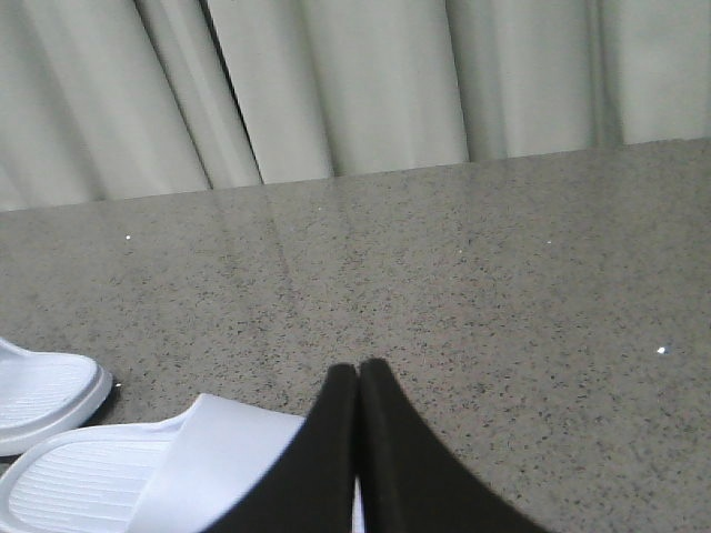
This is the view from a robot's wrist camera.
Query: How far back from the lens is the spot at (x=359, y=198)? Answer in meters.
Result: That's 0.614 m.
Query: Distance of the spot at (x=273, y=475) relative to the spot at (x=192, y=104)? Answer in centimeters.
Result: Best guess: 67.6 cm.
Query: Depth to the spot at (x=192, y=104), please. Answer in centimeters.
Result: About 68.3 cm.
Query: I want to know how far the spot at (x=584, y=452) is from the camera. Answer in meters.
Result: Close to 0.283 m.
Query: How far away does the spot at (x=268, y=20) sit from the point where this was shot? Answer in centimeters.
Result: The depth is 60.3 cm.
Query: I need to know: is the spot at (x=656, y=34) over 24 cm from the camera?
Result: yep
